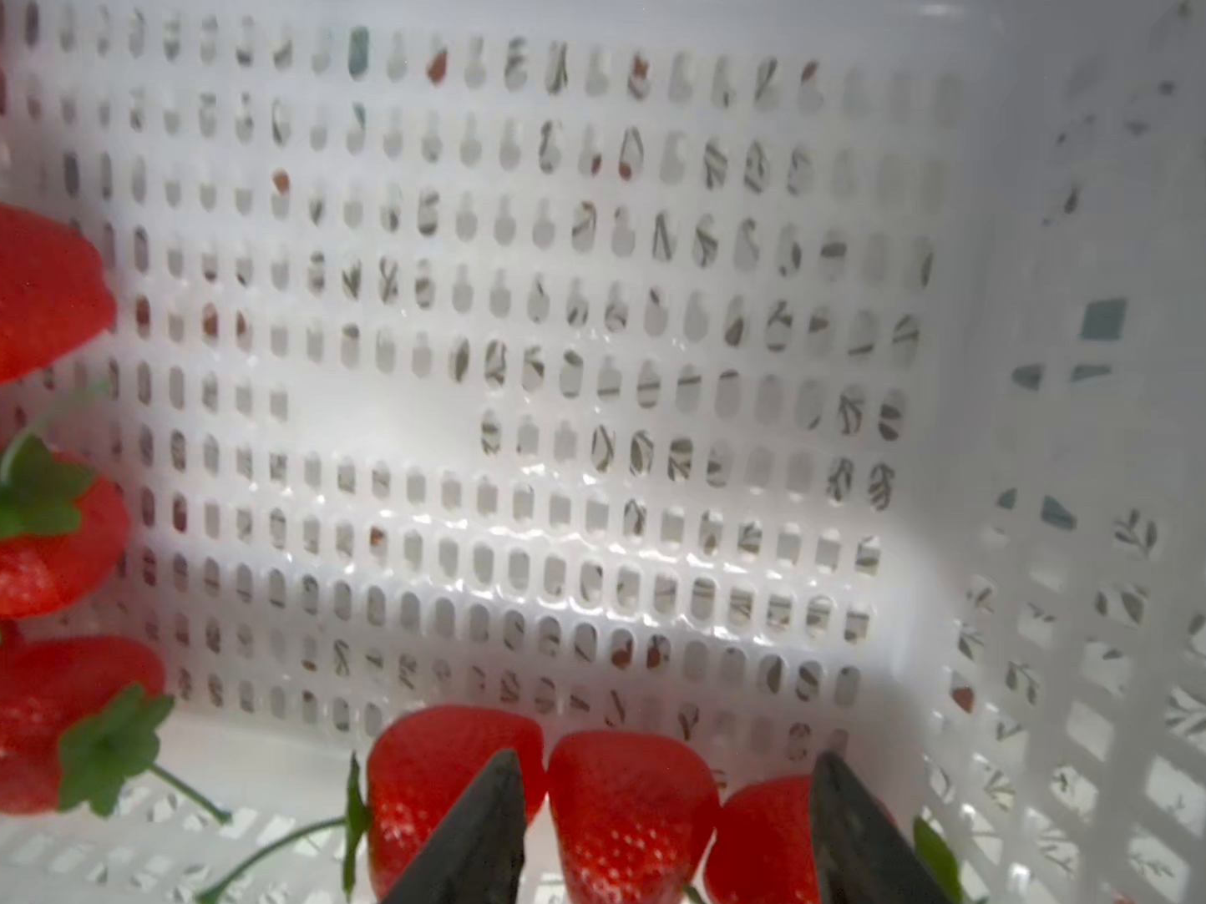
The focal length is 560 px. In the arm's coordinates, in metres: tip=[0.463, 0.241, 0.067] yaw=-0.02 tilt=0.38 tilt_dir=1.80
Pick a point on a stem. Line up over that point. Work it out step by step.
Stem: pixel (693, 893)
Going straight down, the gripper lands at: (696, 653)
Offset right in the image: about 0.001 m
Offset up in the image: about -0.043 m
Image right, in the arm's axes = (cos(yaw), sin(yaw)) = (cos(-0.02), sin(-0.02)) = (1.000, -0.020)
Image up, in the arm's axes = (-sin(yaw), cos(yaw)) = (0.020, 1.000)
Move = offset right * image right + offset up * image up = 0.001 * (1.000, -0.020) + (-0.043) * (0.020, 1.000) = (0.000, -0.043) m
New position = tip + move = (0.463, 0.241) + (0.000, -0.043) = (0.463, 0.198) m
Length of the move = sqrt(0.000^2 + (-0.043)^2) = 0.043 m
Lined up to begin with (within 0.02 m)? 0.043 >= 0.02, so no
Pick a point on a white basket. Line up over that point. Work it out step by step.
White basket: pixel (883, 378)
Going straight down, the gripper lands at: (696, 653)
Offset right in the image: about 0.044 m
Offset up in the image: about 0.066 m
Image right, in the arm's axes = (cos(yaw), sin(yaw)) = (cos(-0.02), sin(-0.02)) = (1.000, -0.020)
Image up, in the arm's axes = (-sin(yaw), cos(yaw)) = (0.020, 1.000)
Move = offset right * image right + offset up * image up = 0.044 * (1.000, -0.020) + 0.066 * (0.020, 1.000) = (0.045, 0.065) m
New position = tip + move = (0.463, 0.241) + (0.045, 0.065) = (0.508, 0.306) m
Length of the move = sqrt(0.045^2 + 0.065^2) = 0.079 m
Lined up to begin with (within 0.02 m)? 0.079 >= 0.02, so no
